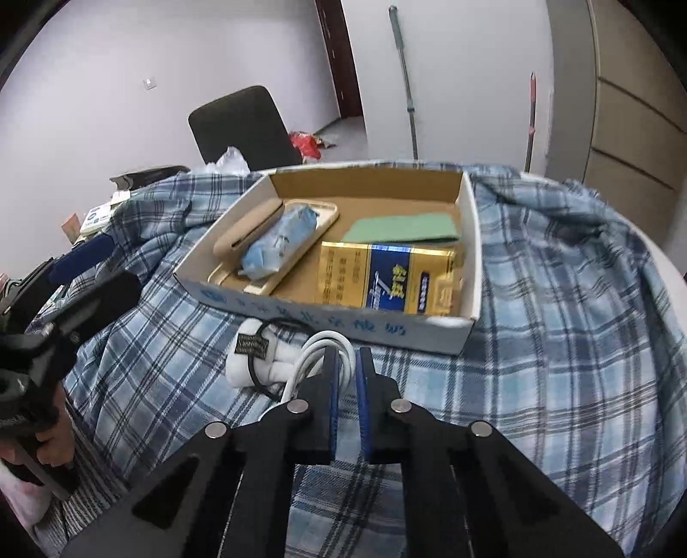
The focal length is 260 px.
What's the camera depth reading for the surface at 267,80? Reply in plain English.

The depth is 77.8 inches.

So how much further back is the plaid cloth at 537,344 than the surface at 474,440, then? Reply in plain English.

Looks like 2.9 inches.

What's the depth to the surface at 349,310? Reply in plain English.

It's 5.7 inches away.

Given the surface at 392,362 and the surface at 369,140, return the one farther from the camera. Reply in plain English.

The surface at 369,140 is further.

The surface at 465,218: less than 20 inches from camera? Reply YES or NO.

YES

